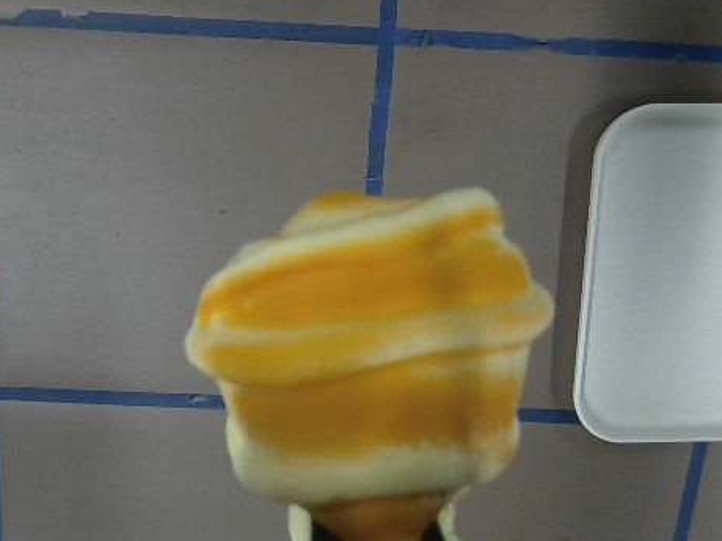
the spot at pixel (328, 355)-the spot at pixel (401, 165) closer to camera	the spot at pixel (328, 355)
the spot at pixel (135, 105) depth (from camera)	42.9 centimetres
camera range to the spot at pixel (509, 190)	46.0 centimetres
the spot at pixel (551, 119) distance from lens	45.1 centimetres
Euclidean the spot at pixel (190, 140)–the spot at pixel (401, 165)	13.0 centimetres
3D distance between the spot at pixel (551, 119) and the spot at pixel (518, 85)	3.0 centimetres
